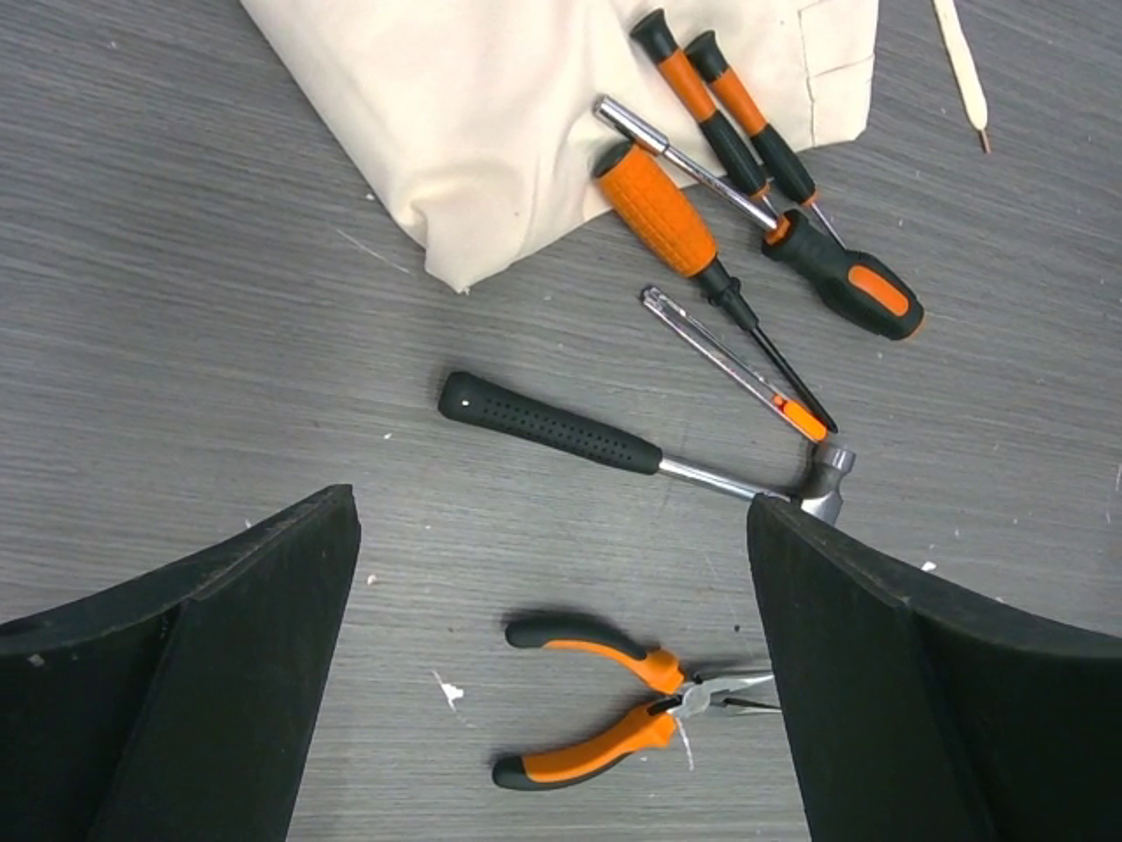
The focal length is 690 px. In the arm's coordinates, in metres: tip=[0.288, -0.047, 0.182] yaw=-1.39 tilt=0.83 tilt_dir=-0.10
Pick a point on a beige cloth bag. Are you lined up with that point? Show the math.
Beige cloth bag: at (458, 100)
Going straight down, the gripper lands at: (444, 426)
Gap right in the image ≈ 0.000 m
Gap up in the image ≈ 0.130 m
Image right, in the arm's axes = (cos(yaw), sin(yaw)) = (cos(-1.39), sin(-1.39)) = (0.180, -0.984)
Image up, in the arm's axes = (-sin(yaw), cos(yaw)) = (0.984, 0.180)
Move = gap right · image right + gap up · image up = 0.000 · (0.180, -0.984) + 0.130 · (0.984, 0.180) = (0.128, 0.023) m
Goal = tip + move = (0.288, -0.047) + (0.128, 0.023) = (0.416, -0.024) m
Distance to move = √(0.128² + 0.023²) = 0.130 m
Lined up (within 0.02 m)? 0.130 ≥ 0.02, so no
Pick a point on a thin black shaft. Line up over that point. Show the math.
Thin black shaft: at (758, 334)
Going straight down, the gripper lands at: (444, 426)
Gap right in the image ≈ 0.150 m
Gap up in the image ≈ 0.045 m
Image right, in the arm's axes = (cos(yaw), sin(yaw)) = (cos(-1.39), sin(-1.39)) = (0.180, -0.984)
Image up, in the arm's axes = (-sin(yaw), cos(yaw)) = (0.984, 0.180)
Move = gap right · image right + gap up · image up = 0.150 · (0.180, -0.984) + 0.045 · (0.984, 0.180) = (0.071, -0.139) m
Goal = tip + move = (0.288, -0.047) + (0.071, -0.139) = (0.359, -0.186) m
Distance to move = √(0.071² + (-0.139)²) = 0.156 m
Lined up already (within 0.02 m)? 0.156 ≥ 0.02, so no
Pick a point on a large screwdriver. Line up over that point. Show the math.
Large screwdriver: at (859, 288)
Going straight down, the gripper lands at: (444, 426)
Gap right in the image ≈ 0.193 m
Gap up in the image ≈ 0.066 m
Image right, in the arm's axes = (cos(yaw), sin(yaw)) = (cos(-1.39), sin(-1.39)) = (0.180, -0.984)
Image up, in the arm's axes = (-sin(yaw), cos(yaw)) = (0.984, 0.180)
Move = gap right · image right + gap up · image up = 0.193 · (0.180, -0.984) + 0.066 · (0.984, 0.180) = (0.100, -0.178) m
Goal = tip + move = (0.288, -0.047) + (0.100, -0.178) = (0.388, -0.225) m
Distance to move = √(0.100² + (-0.178)²) = 0.204 m
Lined up already (within 0.02 m)? 0.204 ≥ 0.02, so no
